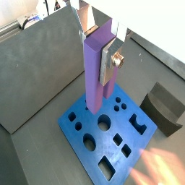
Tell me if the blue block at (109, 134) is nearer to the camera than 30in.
yep
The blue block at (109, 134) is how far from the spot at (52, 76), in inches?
10.5in
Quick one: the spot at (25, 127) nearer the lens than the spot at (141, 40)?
yep
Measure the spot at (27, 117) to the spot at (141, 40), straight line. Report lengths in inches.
23.1in
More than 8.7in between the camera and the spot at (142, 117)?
yep
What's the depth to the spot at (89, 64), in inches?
5.2in
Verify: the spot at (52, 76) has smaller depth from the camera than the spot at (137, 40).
yep
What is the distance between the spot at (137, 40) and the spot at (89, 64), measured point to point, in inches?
21.6in
